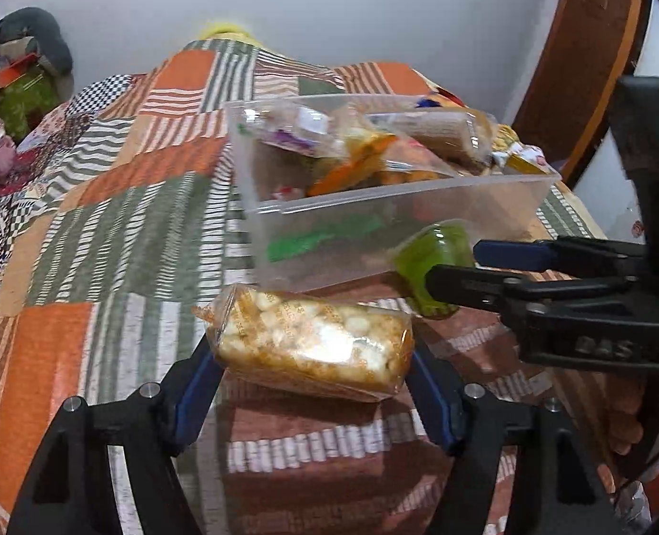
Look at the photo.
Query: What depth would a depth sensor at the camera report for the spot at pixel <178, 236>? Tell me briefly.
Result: Approximately 20 cm.
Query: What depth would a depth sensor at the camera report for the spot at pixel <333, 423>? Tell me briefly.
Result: Approximately 13 cm.
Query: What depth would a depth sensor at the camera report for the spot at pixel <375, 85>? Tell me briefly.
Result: Approximately 58 cm.
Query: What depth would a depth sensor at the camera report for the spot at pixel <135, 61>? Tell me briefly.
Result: Approximately 95 cm.
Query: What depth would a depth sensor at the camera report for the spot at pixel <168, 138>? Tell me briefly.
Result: Approximately 38 cm.
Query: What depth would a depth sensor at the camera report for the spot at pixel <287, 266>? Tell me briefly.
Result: Approximately 15 cm.
